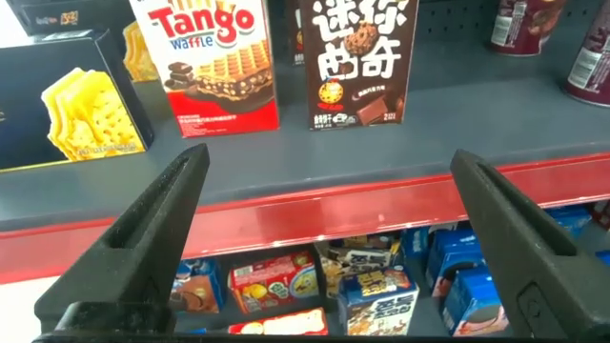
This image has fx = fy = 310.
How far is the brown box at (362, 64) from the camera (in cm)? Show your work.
True size ≈ 8.9 cm
Endpoints: (306, 64), (409, 64)
Size in pixels = 409 − 306 = 103 px
Depth = focal length × true size ÷ size in pixels = 310 × 8.9 ÷ 103 = 26.8 cm
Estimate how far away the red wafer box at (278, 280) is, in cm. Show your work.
True size ≈ 15.4 cm
Endpoints: (232, 293), (314, 271)
Size in pixels = √((314 − 232)² + (293 − 271)²) = 85 px
Depth = focal length × true size ÷ size in pixels = 310 × 15.4 ÷ 85 = 56.2 cm
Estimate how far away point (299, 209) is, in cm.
24.4
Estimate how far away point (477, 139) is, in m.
0.279
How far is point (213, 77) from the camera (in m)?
0.272
